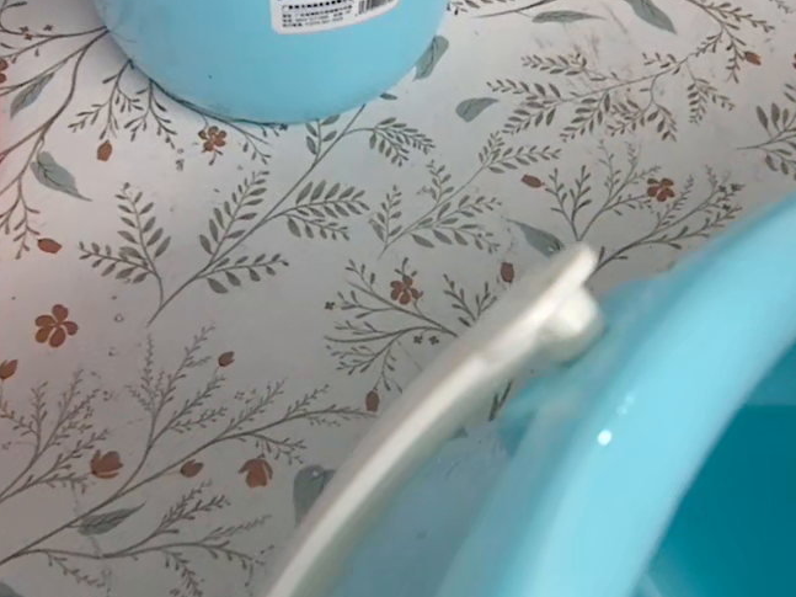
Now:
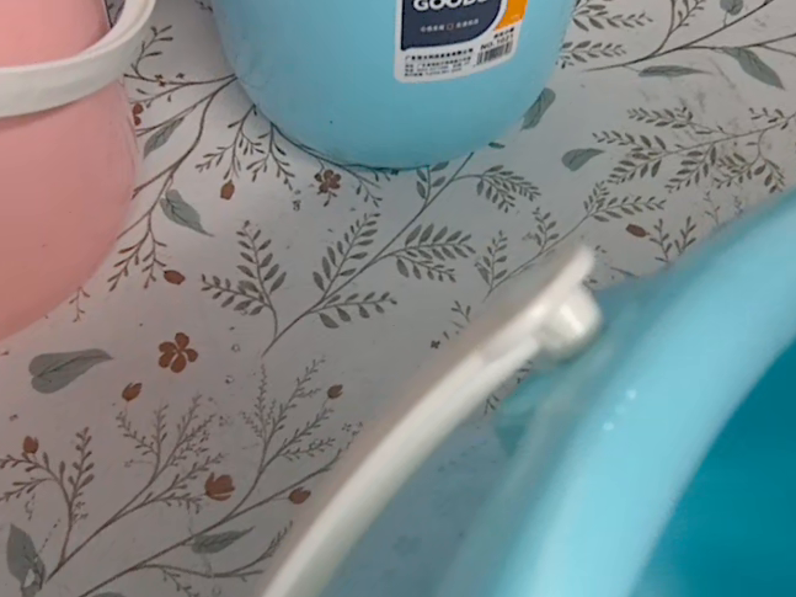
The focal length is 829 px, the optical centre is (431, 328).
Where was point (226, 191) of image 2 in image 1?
[103, 152]
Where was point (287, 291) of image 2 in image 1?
[172, 256]
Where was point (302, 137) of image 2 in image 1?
[182, 91]
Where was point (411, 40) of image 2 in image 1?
out of view
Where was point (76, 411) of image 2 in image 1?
out of view
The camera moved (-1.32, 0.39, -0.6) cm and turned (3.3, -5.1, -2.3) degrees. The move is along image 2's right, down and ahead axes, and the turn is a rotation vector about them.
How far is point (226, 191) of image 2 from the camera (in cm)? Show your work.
In image 1: (103, 152)
Lens distortion: small, but non-square pixels can throw off triangulation
Estimated depth ≈ 39.1 cm
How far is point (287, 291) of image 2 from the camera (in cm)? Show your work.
In image 1: (172, 256)
Lens distortion: small
Without the rotation = (172, 256) rotated by (-3.3, 5.1, 2.3) degrees = (254, 296)
Shift in x = 254 − 287 = -33 px
Pixels from centre = 254 − 431 = -177 px
Depth = (focal length × move right − pixels from centre × move ahead) / shift = (829 × (-1.32) − (-177) × (-0.6)) / (-33) = (-1094.28 − 106.2) / (-33) = -1200.48 / (-33) = 36.4 cm
